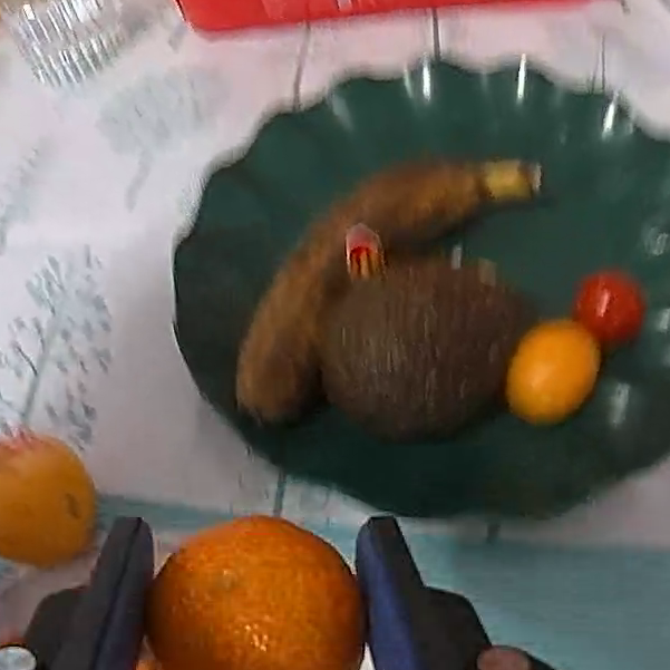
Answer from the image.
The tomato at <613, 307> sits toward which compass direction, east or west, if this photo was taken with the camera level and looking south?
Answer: west
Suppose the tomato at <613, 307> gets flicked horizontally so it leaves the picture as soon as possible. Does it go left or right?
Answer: right
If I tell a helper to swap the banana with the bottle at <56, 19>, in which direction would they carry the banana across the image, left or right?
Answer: left
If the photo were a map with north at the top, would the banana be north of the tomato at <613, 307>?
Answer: yes
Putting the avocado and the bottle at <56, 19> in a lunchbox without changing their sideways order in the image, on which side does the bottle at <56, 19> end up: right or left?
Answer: left
